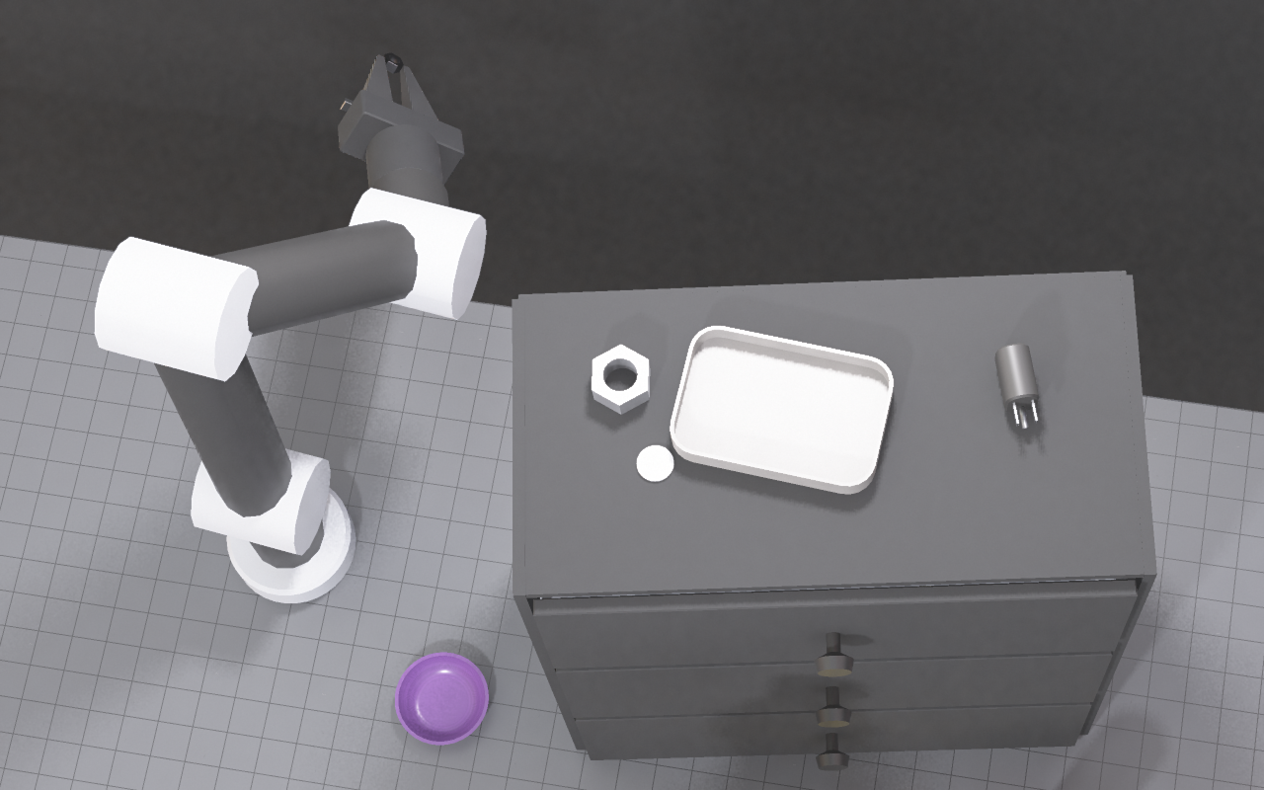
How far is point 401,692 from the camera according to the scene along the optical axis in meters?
2.34

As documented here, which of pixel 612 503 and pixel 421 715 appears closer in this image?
pixel 612 503

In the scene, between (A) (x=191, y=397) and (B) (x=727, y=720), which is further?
(B) (x=727, y=720)

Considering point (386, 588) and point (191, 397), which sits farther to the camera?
point (386, 588)

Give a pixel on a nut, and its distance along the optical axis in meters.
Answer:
[612, 363], 1.889 meters

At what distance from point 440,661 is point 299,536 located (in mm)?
192

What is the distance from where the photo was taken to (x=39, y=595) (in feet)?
7.90

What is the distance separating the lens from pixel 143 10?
8.467 feet

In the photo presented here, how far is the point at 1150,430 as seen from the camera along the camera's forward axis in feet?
7.85

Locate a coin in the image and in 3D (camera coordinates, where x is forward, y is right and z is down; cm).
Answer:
[655,463], at (187.5, 1.6, 4.7)

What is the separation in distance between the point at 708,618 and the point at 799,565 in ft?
0.25

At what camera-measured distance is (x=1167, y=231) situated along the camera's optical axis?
2653 millimetres

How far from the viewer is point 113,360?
2478mm

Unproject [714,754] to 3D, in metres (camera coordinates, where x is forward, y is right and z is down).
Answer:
(2.304, 0.070, 0.304)

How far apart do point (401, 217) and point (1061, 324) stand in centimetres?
52.2

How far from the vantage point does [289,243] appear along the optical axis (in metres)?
2.01

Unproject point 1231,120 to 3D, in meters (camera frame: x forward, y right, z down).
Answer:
(2.403, 0.528, -0.241)

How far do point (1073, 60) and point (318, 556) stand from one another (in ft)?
2.56

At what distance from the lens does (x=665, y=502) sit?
1.87 metres
